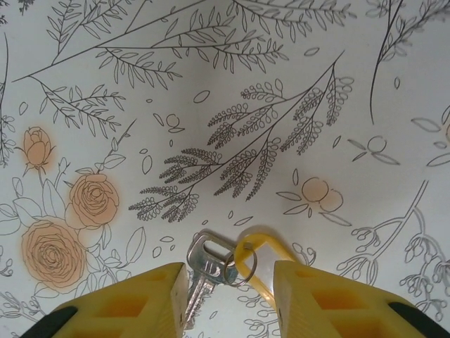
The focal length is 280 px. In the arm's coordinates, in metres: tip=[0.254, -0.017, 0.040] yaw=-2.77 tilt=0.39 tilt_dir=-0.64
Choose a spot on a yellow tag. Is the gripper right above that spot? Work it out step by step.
Yellow tag: at (269, 250)
Going straight down, the gripper lands at: (243, 241)
Error right in the picture ≈ 0.012 m
Error up in the picture ≈ -0.003 m
Picture right, in the arm's axes = (cos(yaw), sin(yaw)) = (cos(-2.77), sin(-2.77)) = (-0.932, -0.363)
Picture up, in the arm's axes = (-sin(yaw), cos(yaw)) = (0.363, -0.932)
Move = error right · picture right + error up · picture up = 0.012 · (-0.932, -0.363) + (-0.003) · (0.363, -0.932) = (-0.012, -0.002) m
New position = tip + move = (0.254, -0.017) + (-0.012, -0.002) = (0.242, -0.019) m
Distance to move = √((-0.012)² + (-0.002)²) = 0.012 m
Lined up (within 0.02 m)? 0.012 < 0.02, so yes
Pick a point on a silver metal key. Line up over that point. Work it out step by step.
Silver metal key: at (207, 264)
Going straight down, the gripper lands at: (243, 241)
Error right in the picture ≈ -0.016 m
Error up in the picture ≈ -0.012 m
Picture right, in the arm's axes = (cos(yaw), sin(yaw)) = (cos(-2.77), sin(-2.77)) = (-0.932, -0.363)
Picture up, in the arm's axes = (-sin(yaw), cos(yaw)) = (0.363, -0.932)
Move = error right · picture right + error up · picture up = -0.016 · (-0.932, -0.363) + (-0.012) · (0.363, -0.932) = (0.011, 0.017) m
New position = tip + move = (0.254, -0.017) + (0.011, 0.017) = (0.265, 0.000) m
Distance to move = √(0.011² + 0.017²) = 0.02025 m
Lined up before the move (within 0.02 m)? 0.02025 ≥ 0.02, so no
